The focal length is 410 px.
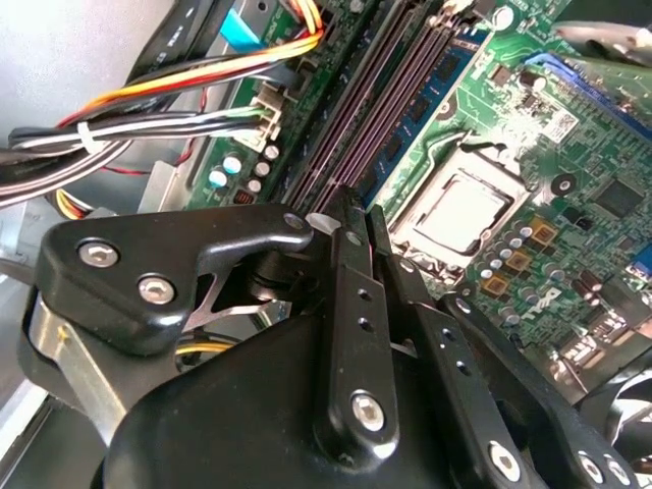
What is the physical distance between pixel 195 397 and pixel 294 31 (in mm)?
142

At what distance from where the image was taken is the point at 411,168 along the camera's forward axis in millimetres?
187

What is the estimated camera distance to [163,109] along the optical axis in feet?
0.422

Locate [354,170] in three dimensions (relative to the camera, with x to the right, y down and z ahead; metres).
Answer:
(0.013, -0.032, 0.181)

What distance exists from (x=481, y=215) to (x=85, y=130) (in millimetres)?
168

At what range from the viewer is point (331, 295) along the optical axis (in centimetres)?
9.4

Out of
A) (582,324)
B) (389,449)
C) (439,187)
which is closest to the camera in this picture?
(389,449)

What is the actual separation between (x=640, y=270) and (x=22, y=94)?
323 mm

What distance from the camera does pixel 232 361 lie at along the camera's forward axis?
72 millimetres

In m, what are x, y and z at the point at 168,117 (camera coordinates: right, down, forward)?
(-0.049, -0.039, 0.126)

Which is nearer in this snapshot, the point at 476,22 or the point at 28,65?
the point at 476,22

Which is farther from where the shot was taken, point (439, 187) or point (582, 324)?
point (582, 324)

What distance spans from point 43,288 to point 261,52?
0.291ft

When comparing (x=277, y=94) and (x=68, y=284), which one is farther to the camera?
(x=277, y=94)

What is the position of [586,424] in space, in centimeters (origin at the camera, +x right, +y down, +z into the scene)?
(5.9, 4.2, 9.1)

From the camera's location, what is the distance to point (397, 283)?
0.117 m

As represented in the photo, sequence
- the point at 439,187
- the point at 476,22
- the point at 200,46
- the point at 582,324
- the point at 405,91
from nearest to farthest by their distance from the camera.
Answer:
the point at 200,46 → the point at 476,22 → the point at 405,91 → the point at 439,187 → the point at 582,324

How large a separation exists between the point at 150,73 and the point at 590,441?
5.72 inches

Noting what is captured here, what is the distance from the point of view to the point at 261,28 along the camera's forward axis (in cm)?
16.4

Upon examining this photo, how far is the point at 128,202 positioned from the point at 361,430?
0.187 m

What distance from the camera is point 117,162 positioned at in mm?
198

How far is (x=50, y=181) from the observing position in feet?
0.416

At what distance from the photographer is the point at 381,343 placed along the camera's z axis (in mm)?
83
